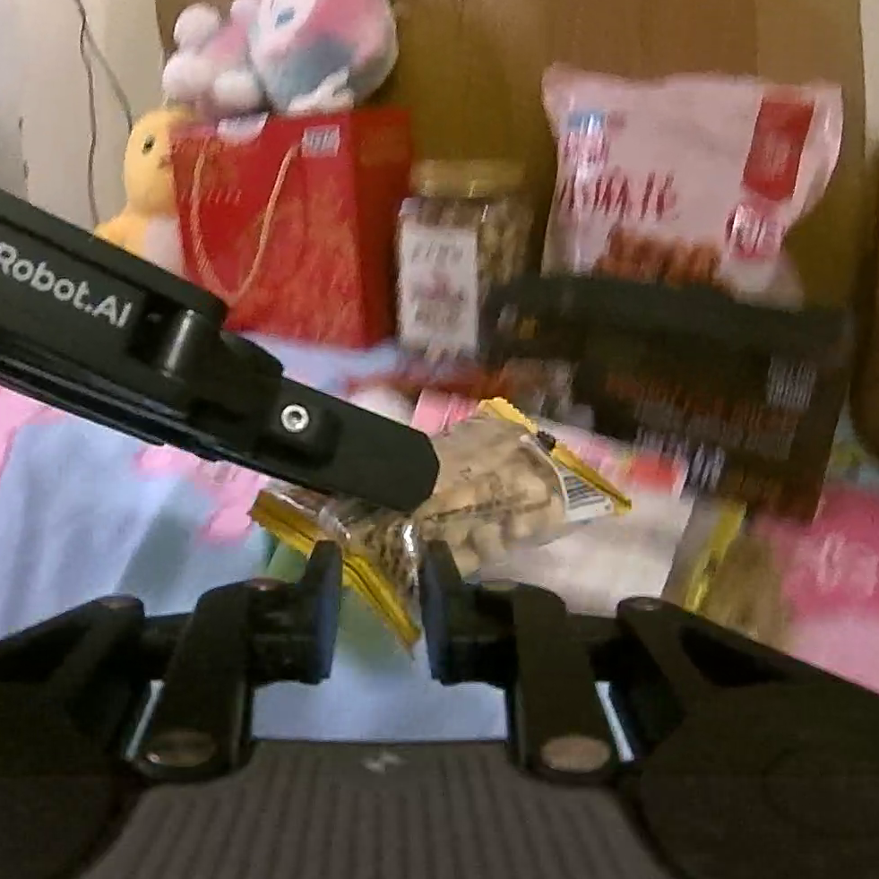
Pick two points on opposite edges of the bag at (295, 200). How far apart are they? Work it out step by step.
Real span ≈ 18.8 cm
Opposite edges: (289, 117), (305, 340)
Span in pixels = √((305 − 289)² + (340 − 117)²) = 224 px
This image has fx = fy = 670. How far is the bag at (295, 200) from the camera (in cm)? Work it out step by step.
Distance from the camera = focal length × real span ÷ span in pixels = 670 × 18.8 ÷ 224 = 56.2 cm
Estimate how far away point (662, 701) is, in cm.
6.5
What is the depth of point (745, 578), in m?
0.224
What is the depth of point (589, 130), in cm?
44.9
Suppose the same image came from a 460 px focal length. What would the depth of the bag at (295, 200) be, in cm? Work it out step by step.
Distance from the camera = focal length × real span ÷ span in pixels = 460 × 18.8 ÷ 224 = 38.6 cm
